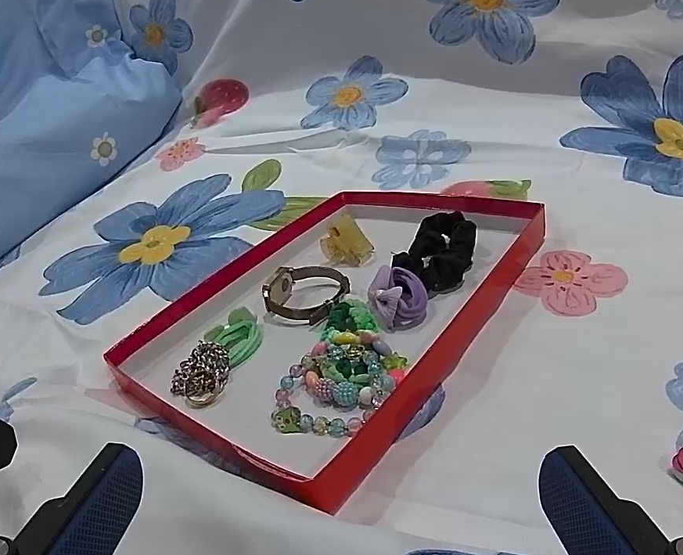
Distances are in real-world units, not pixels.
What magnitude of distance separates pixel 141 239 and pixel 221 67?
359mm

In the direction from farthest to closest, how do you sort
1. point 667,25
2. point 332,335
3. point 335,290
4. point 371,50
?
point 371,50 → point 667,25 → point 335,290 → point 332,335

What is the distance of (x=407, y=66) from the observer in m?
0.592

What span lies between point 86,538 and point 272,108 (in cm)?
67.3

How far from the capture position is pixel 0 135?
0.600 meters

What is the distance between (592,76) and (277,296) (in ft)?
1.500

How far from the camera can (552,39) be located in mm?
496

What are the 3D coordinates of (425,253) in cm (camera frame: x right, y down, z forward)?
(6.2, -1.8, 35.5)

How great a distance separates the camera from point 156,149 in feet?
2.337

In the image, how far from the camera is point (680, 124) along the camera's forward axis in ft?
1.429

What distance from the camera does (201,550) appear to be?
16.1cm

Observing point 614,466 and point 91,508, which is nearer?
point 91,508

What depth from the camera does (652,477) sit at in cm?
17.1

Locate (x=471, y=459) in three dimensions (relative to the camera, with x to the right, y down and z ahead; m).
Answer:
(0.061, 0.083, 0.206)

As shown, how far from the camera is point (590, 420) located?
0.210m

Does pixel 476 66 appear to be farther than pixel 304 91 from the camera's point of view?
No

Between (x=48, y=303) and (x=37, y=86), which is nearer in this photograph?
(x=48, y=303)

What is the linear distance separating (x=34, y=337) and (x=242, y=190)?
29.1cm

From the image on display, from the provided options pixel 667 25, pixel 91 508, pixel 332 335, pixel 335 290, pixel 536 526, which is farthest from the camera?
pixel 667 25

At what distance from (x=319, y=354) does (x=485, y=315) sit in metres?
0.104

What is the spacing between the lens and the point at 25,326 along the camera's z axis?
394 millimetres

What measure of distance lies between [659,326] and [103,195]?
682 mm

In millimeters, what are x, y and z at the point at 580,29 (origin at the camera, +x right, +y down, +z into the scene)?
(289, -307, 480)
